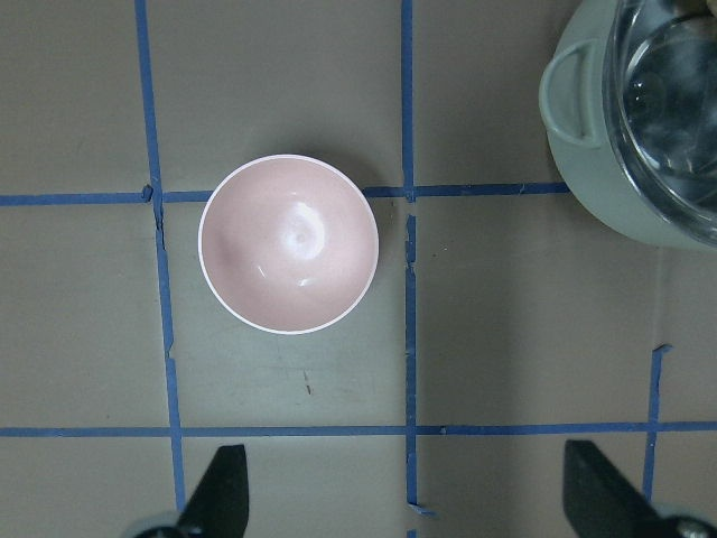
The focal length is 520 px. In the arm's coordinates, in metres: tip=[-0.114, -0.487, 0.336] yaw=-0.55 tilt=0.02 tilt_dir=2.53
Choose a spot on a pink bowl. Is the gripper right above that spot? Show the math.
Pink bowl: at (289, 234)
Spot straight below the gripper: (384, 290)
Gap right in the picture ≈ -0.089 m
Gap up in the picture ≈ 0.056 m
Picture right, in the arm's axes = (cos(yaw), sin(yaw)) = (cos(-0.55), sin(-0.55)) = (0.853, -0.523)
Picture up, in the arm's axes = (-sin(yaw), cos(yaw)) = (0.523, 0.853)
Move = gap right · picture right + gap up · picture up = -0.089 · (0.853, -0.523) + 0.056 · (0.523, 0.853) = (-0.047, 0.094) m
Target = tip + move = (-0.114, -0.487) + (-0.047, 0.094) = (-0.161, -0.393) m
Distance to move = √((-0.047)² + 0.094²) = 0.105 m
Lined up (within 0.02 m)? 0.105 ≥ 0.02, so no
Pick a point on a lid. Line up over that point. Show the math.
Lid: at (661, 77)
Spot straight below the gripper: (384, 290)
Gap right in the picture ≈ 0.227 m
Gap up in the picture ≈ 0.179 m
Picture right, in the arm's axes = (cos(yaw), sin(yaw)) = (cos(-0.55), sin(-0.55)) = (0.853, -0.523)
Picture up, in the arm's axes = (-sin(yaw), cos(yaw)) = (0.523, 0.853)
Move = gap right · picture right + gap up · picture up = 0.227 · (0.853, -0.523) + 0.179 · (0.523, 0.853) = (0.287, 0.034) m
Target = tip + move = (-0.114, -0.487) + (0.287, 0.034) = (0.173, -0.453) m
Distance to move = √(0.287² + 0.034²) = 0.289 m
Lined up before the move (within 0.02 m)? 0.289 ≥ 0.02, so no
